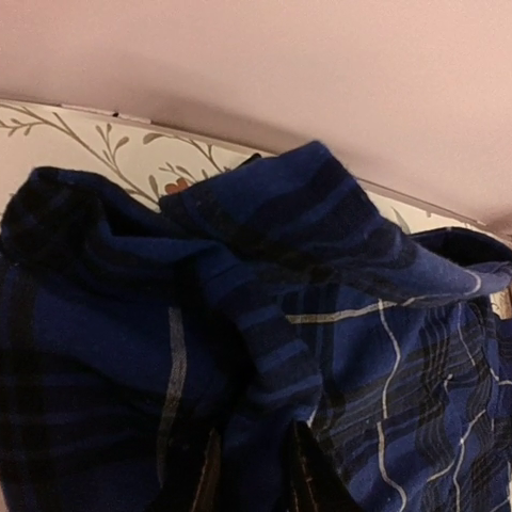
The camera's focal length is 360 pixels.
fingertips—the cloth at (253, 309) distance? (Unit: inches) ~1.5 inches
